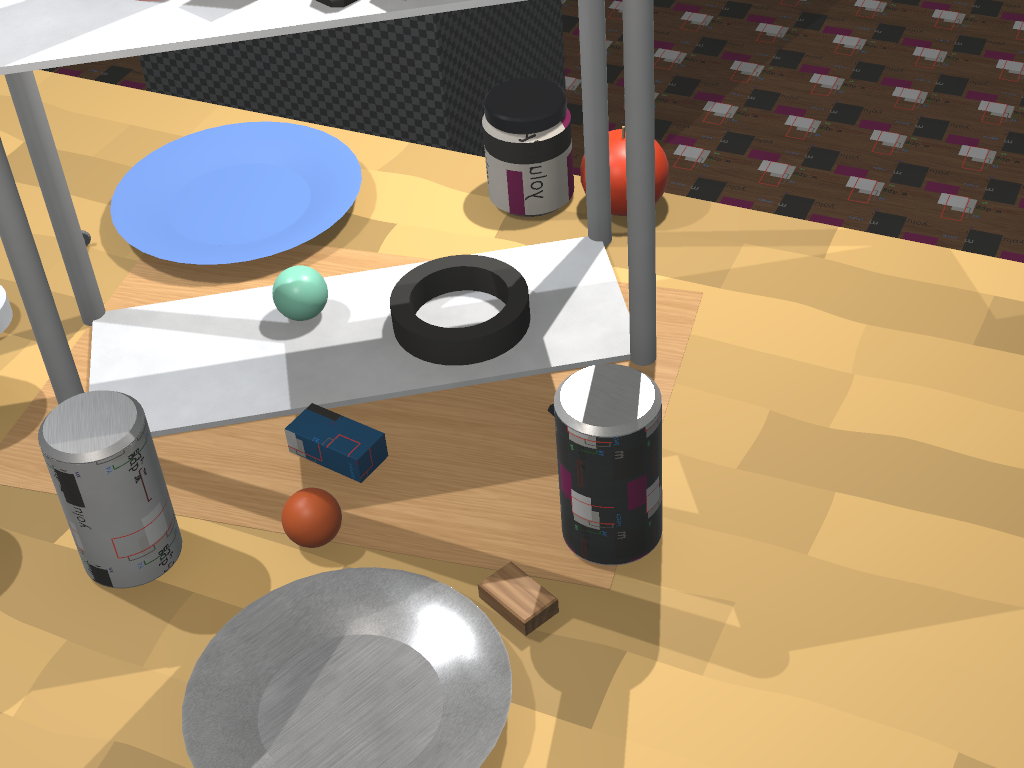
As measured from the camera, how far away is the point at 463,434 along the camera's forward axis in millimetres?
1116

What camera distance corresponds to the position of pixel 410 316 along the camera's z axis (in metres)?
1.175

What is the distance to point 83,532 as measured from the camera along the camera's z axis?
3.254 feet

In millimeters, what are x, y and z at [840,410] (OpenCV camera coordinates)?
(233, 19, 1110)

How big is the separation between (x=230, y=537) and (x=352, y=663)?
148 millimetres

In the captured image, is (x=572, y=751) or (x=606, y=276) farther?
(x=606, y=276)

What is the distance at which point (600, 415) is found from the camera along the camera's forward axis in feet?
3.087

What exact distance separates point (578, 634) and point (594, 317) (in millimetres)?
306

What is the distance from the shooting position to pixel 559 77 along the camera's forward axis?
285.8 centimetres

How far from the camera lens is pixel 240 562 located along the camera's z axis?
103.8cm

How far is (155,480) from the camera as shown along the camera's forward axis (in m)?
0.993

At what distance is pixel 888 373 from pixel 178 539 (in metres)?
0.516

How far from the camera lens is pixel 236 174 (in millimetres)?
1384

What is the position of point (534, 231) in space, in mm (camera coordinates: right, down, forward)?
(19, -126, 1297)

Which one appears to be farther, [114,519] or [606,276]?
[606,276]

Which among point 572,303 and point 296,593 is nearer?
point 296,593

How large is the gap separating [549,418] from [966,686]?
1.144 ft

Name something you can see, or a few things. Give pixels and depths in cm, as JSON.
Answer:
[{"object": "plate", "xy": [236, 193], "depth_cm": 136.1}, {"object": "ball", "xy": [311, 517], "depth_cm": 101.6}]
